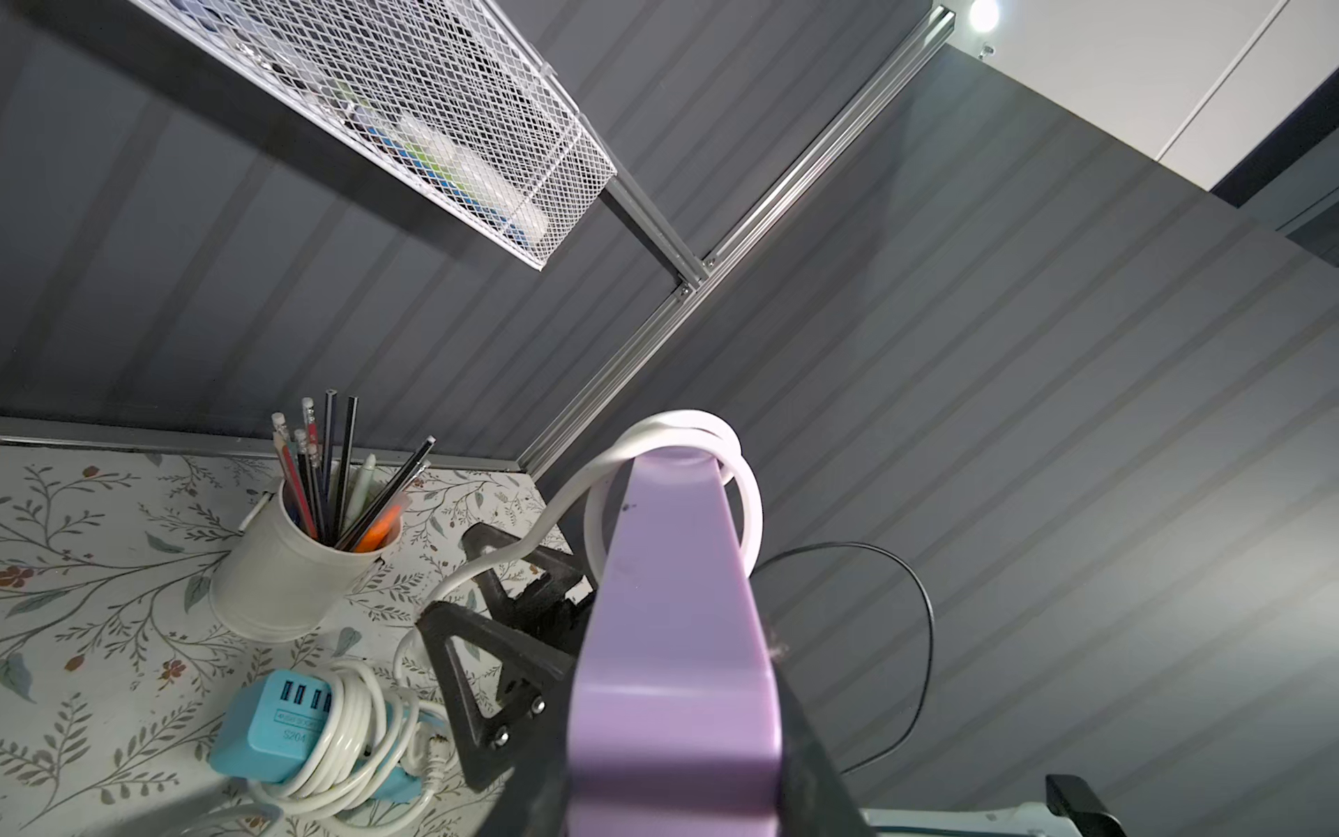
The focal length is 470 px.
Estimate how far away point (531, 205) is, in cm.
38.2
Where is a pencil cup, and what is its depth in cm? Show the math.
Position in the image: (281, 579)
Endpoints: (255, 519), (338, 599)
Size in the image = sqrt((338 - 255)**2 + (599 - 519)**2) = 115 px
Physical size ~ 8.6 cm
Distance = focal length * physical size / size in the image = 470 * 8.6 / 115 = 35.1 cm
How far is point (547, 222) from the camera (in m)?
0.394
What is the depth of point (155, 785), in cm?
29.4
